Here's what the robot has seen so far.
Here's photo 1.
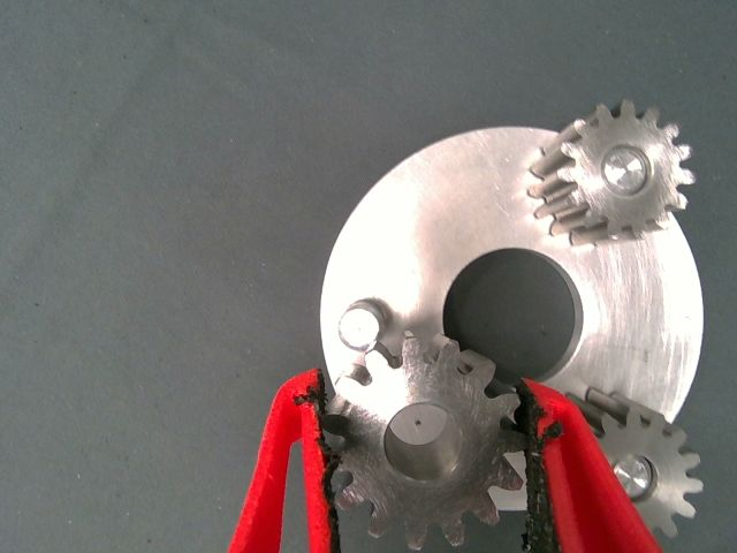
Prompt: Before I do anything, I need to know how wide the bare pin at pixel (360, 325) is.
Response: Around 0.5 in

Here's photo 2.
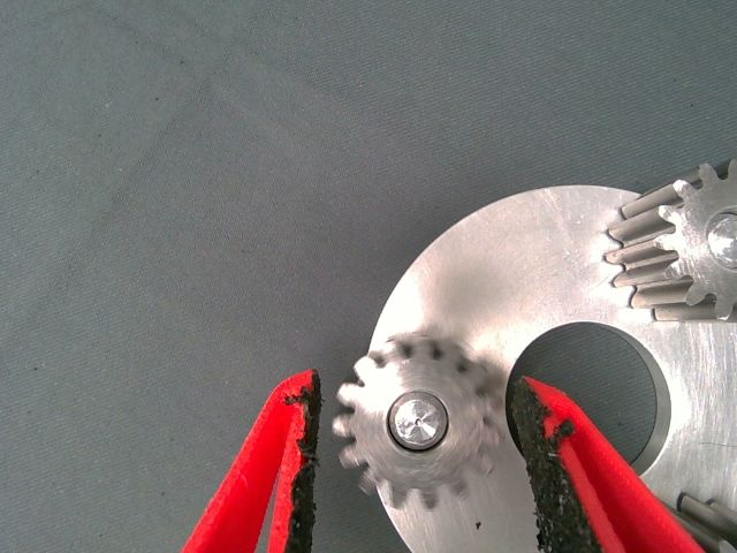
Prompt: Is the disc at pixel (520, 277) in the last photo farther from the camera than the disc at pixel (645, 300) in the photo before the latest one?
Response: No

